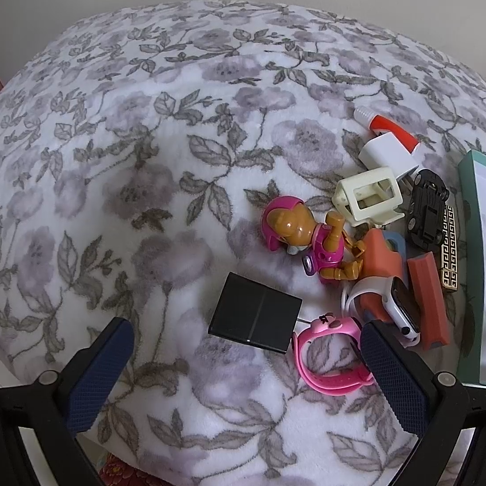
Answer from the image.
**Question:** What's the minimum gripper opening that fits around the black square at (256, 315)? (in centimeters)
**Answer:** 4.9

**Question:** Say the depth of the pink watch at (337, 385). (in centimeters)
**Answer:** 15.7

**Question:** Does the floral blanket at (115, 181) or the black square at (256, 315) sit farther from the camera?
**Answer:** floral blanket

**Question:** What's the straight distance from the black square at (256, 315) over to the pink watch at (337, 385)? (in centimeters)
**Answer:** 7.6

